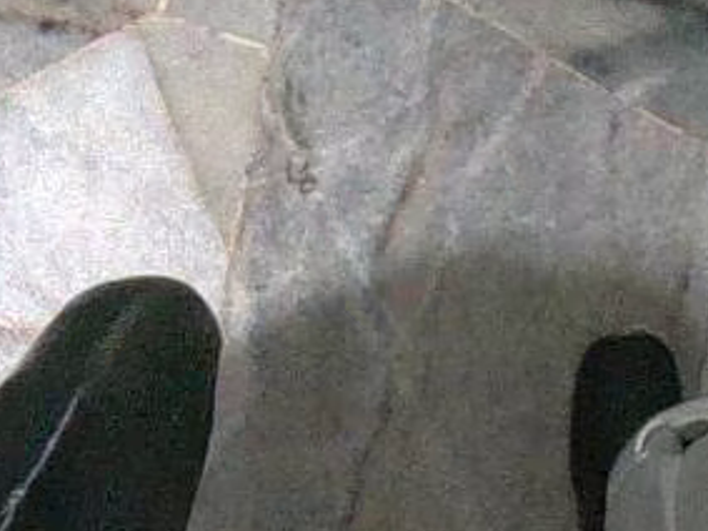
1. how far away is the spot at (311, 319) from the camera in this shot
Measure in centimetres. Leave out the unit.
65.5
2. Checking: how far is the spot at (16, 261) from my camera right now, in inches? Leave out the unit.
26.3
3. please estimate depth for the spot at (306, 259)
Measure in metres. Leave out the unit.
0.655
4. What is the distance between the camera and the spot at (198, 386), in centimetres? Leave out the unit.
10.3
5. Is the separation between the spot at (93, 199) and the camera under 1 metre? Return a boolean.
True
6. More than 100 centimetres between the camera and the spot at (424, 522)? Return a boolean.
False
